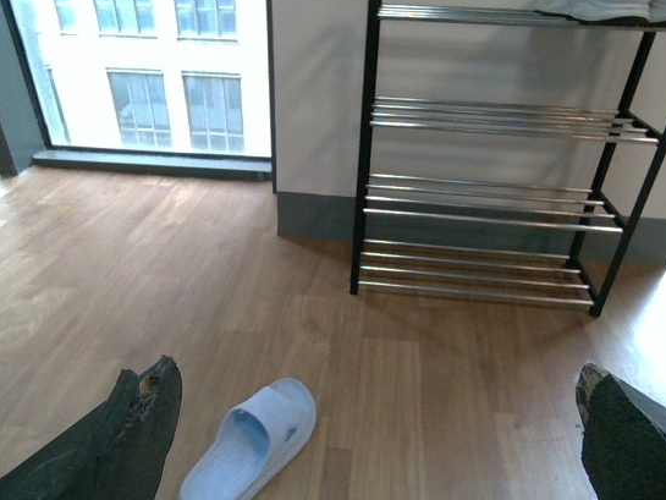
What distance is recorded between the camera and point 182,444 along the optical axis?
2.247 ft

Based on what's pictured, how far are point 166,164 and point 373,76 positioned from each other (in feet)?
3.26

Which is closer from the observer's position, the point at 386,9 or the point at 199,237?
the point at 386,9

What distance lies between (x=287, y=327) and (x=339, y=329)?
0.10 metres

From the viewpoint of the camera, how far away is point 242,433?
67.3 centimetres

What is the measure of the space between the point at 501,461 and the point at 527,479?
39 millimetres

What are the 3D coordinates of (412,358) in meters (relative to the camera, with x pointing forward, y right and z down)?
(0.839, 0.138, 0.189)

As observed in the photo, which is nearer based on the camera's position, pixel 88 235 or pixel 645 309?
pixel 645 309

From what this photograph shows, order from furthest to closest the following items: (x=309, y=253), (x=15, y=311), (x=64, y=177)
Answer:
1. (x=64, y=177)
2. (x=309, y=253)
3. (x=15, y=311)

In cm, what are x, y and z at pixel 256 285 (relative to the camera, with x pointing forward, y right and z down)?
(102.8, -16.2, 7.5)

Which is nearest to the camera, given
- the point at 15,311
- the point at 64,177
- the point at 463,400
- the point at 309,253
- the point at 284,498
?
the point at 284,498

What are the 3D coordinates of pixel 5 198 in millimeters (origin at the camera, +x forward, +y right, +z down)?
(1393, -941, -147)

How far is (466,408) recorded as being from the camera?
0.74 m

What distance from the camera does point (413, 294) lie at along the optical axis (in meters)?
1.01

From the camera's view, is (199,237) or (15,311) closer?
(15,311)

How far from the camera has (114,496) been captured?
7.5 cm

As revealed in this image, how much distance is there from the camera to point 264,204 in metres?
1.39

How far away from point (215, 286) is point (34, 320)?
1.126 ft

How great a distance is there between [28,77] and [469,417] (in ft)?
5.55

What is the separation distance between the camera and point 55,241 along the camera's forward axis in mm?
1182

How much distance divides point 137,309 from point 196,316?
12.0 cm

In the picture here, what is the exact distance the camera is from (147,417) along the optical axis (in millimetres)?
83

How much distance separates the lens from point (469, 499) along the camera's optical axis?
0.62m
